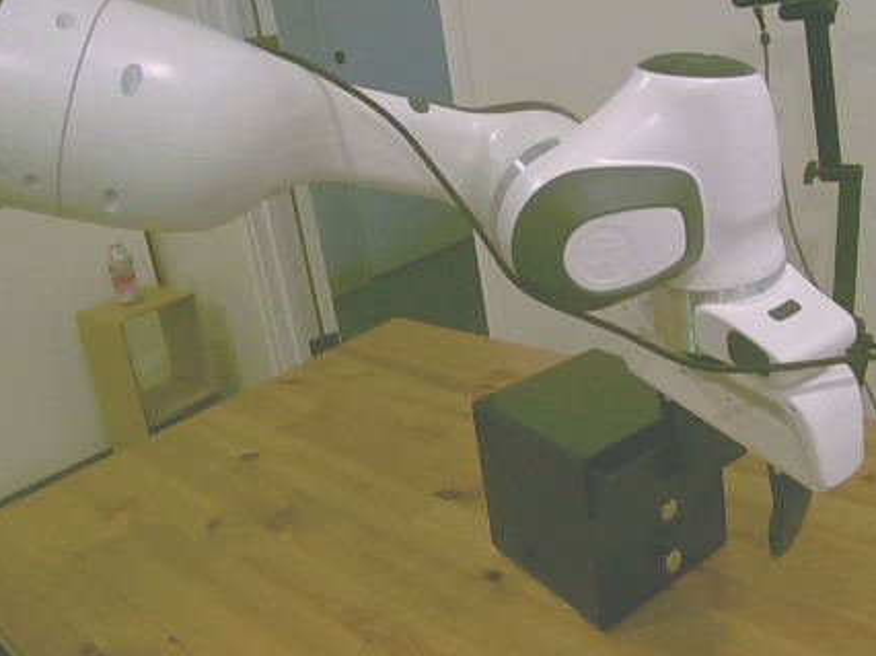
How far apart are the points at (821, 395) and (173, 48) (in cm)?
38.0
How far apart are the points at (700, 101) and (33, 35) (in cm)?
31.4
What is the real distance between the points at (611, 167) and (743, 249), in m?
0.100
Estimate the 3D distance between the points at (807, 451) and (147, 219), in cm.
37.8
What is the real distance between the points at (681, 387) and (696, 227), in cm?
17.1
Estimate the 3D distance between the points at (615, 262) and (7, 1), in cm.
30.4
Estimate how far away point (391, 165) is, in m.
0.508
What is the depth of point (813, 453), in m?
0.465
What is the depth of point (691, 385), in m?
0.558
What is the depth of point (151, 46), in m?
0.353
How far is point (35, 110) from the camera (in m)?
0.335
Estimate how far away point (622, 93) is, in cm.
45.3
